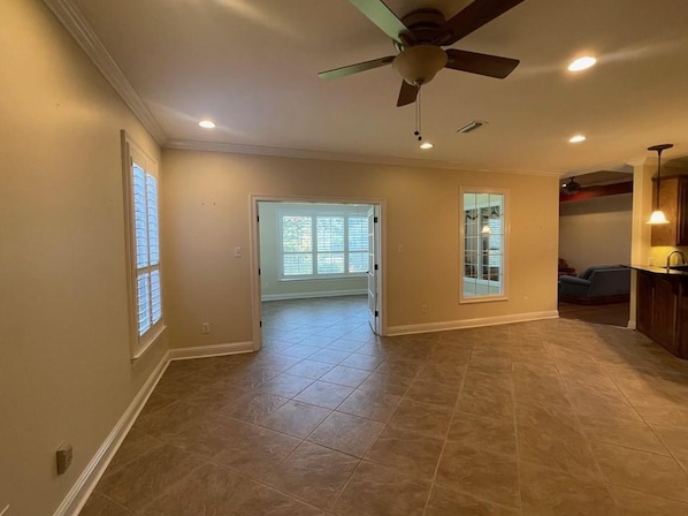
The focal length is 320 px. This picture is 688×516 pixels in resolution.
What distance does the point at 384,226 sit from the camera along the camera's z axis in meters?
4.54

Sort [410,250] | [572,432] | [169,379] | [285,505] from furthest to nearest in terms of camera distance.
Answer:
[410,250]
[169,379]
[572,432]
[285,505]

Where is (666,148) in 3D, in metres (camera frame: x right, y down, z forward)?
(4.10, -1.40, 4.00)

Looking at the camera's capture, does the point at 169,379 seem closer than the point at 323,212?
Yes

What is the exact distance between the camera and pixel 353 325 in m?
5.39

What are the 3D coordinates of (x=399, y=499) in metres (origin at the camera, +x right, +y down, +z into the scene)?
(0.31, 1.32, 1.77)

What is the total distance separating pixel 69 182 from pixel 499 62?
2.35 m

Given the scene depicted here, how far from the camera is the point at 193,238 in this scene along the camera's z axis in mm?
3803

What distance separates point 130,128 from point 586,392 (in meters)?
4.58

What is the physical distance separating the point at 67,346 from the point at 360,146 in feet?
11.1

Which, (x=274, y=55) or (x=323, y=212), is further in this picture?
(x=323, y=212)

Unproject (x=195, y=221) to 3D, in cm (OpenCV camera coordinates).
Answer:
(-178, -44, 379)

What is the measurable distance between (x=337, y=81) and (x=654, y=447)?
10.9 feet

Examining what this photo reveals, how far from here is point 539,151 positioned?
13.6 ft

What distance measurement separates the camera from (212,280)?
3.92m

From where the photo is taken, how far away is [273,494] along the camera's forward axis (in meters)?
1.81

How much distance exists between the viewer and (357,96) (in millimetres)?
2554

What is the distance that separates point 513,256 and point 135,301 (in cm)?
523

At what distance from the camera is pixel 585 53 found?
198cm

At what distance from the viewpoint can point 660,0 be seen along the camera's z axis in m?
1.54

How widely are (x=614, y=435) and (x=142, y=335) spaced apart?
3.77 metres

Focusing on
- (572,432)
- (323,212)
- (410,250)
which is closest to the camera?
(572,432)

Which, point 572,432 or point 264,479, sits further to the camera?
point 572,432
